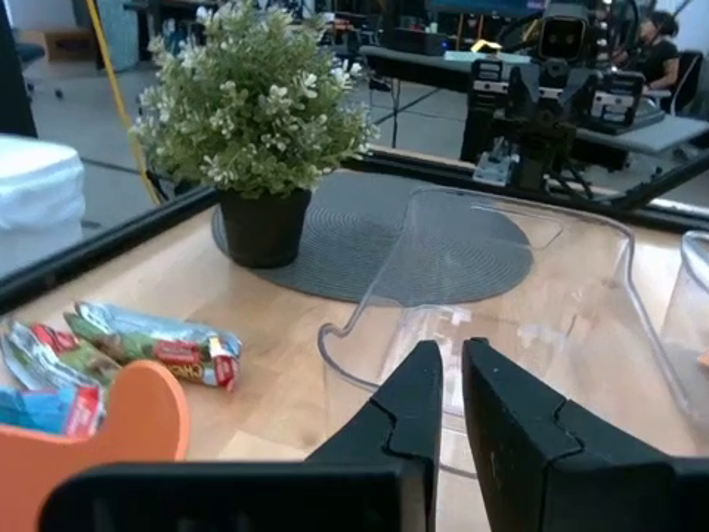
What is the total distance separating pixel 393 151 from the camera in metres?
0.88

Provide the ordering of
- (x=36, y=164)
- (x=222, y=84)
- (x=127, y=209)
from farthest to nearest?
1. (x=127, y=209)
2. (x=36, y=164)
3. (x=222, y=84)

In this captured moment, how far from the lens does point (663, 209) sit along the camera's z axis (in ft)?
2.36

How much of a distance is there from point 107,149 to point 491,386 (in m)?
3.96

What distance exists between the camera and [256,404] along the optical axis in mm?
320

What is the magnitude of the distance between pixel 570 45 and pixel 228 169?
0.39m

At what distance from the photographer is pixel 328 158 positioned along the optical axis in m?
0.40

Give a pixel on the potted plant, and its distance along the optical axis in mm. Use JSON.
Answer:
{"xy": [257, 126], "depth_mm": 380}

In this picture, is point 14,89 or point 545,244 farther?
point 14,89

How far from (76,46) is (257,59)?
21.136 ft

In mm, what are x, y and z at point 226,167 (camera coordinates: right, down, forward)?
(-91, -71, 356)

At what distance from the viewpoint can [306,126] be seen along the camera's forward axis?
1.218 ft

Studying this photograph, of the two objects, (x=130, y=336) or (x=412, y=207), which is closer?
(x=130, y=336)

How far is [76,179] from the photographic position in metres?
1.59

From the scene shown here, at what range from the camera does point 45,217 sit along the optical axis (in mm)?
1520

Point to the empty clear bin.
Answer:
(495, 319)

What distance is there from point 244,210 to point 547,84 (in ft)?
1.15

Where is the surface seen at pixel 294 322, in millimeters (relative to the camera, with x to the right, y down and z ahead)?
(-48, 47, 402)

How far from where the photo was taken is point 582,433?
61 mm
